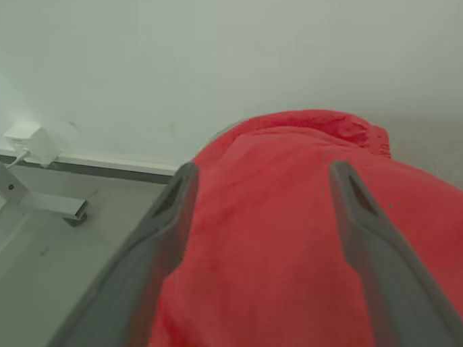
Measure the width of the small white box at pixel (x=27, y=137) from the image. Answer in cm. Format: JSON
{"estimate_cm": 12}
